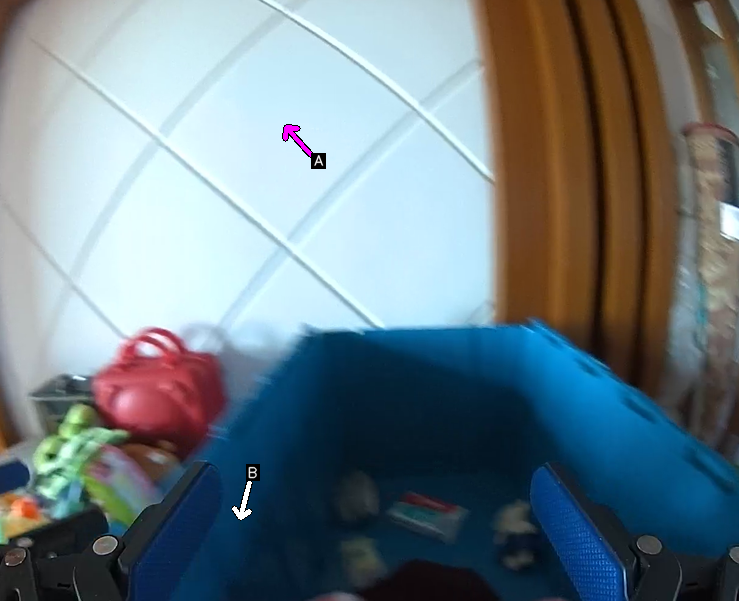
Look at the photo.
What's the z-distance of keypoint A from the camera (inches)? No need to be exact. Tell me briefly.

Keypoint A lies at roughly 29 in from the camera.

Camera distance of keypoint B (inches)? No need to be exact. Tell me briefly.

Keypoint B lies at roughly 10 in from the camera.

